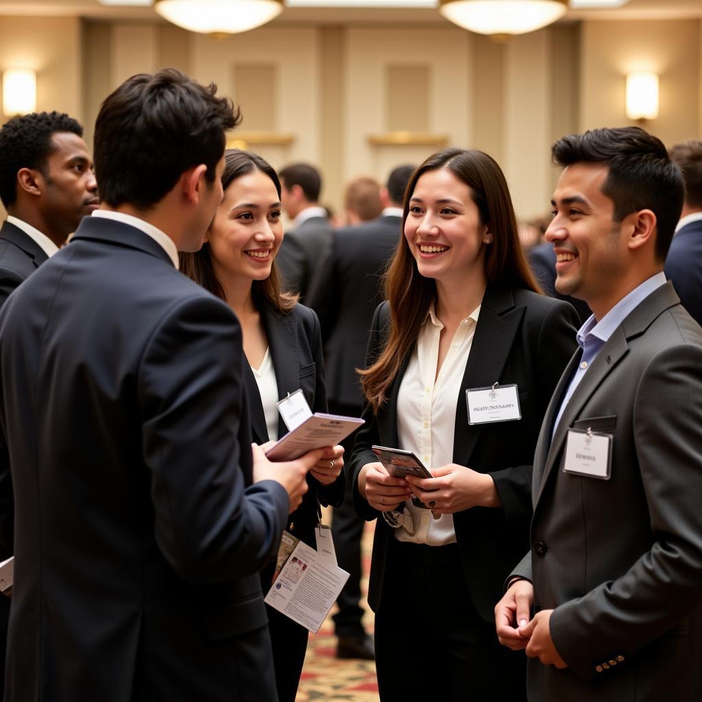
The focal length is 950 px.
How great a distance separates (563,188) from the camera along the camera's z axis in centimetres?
203

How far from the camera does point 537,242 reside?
8984 mm

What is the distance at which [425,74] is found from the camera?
10781 mm

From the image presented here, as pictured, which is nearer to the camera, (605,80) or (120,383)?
(120,383)

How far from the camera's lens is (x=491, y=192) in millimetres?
2520

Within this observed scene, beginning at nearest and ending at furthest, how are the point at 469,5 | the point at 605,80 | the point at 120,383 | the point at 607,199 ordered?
the point at 120,383 < the point at 607,199 < the point at 469,5 < the point at 605,80

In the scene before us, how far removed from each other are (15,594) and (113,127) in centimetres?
83

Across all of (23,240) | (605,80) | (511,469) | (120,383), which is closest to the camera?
(120,383)

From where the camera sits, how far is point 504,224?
252 centimetres

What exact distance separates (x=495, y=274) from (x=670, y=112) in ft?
28.7

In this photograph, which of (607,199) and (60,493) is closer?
(60,493)

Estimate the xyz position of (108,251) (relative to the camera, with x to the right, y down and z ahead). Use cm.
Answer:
(-41, -17, 160)

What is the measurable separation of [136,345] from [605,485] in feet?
2.95

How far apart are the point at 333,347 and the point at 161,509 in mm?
3587

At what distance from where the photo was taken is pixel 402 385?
2.54 meters

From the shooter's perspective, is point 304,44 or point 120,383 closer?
point 120,383

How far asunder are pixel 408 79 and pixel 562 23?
5.84 ft

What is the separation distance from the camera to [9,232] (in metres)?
2.89

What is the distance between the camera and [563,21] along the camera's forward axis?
1039 centimetres

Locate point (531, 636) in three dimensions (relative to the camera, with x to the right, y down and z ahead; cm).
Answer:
(35, 56, 187)

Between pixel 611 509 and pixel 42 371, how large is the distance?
3.43ft

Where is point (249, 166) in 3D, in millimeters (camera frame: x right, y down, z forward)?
(-271, -490, 2543)

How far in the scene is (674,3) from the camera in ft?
32.0
